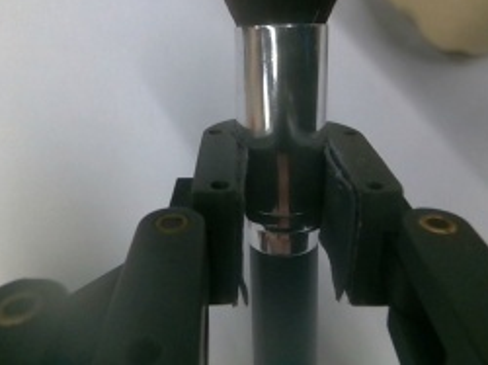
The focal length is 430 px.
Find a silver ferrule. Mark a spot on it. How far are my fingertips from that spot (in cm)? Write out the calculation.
Where the fingertips would meet: pixel (274, 154), depth ≈ 11.2 cm
Silver ferrule: pixel (284, 49), depth ≈ 7.9 cm
Forward = object depth - fingertip depth = 7.9 - 11.2 = -3.3 cm
Right of the fingertips ≈ -0.1 cm
Down from the fingertips ≈ -2.1 cm
Distance = √(forward² + right² + down²) = √((-3.3)² + (-0.1)² + (-2.1)²) = 3.9 cm
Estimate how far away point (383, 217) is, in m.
0.07
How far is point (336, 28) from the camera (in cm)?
18.7
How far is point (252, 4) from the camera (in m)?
0.08
